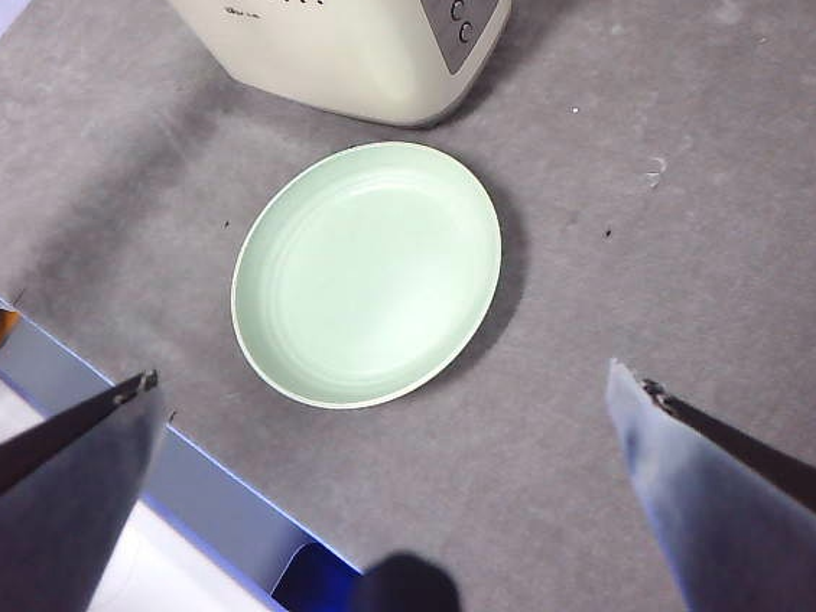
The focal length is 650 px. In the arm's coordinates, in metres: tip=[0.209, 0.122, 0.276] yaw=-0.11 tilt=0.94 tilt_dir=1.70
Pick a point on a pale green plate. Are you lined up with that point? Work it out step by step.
Pale green plate: at (370, 274)
Going straight down, the gripper lands at: (540, 549)
Offset right in the image ≈ -0.097 m
Offset up in the image ≈ 0.180 m
Image right, in the arm's axes = (cos(yaw), sin(yaw)) = (cos(-0.11), sin(-0.11)) = (0.994, -0.110)
Image up, in the arm's axes = (-sin(yaw), cos(yaw)) = (0.110, 0.994)
Move = offset right × image right + offset up × image up = -0.097 × (0.994, -0.110) + 0.180 × (0.110, 0.994) = (-0.077, 0.190) m
Target = tip + move = (0.209, 0.122) + (-0.077, 0.190) = (0.132, 0.312) m
Distance to move = √((-0.077)² + 0.190²) = 0.205 m
Lined up (within 0.02 m)? 0.205 ≥ 0.02, so no
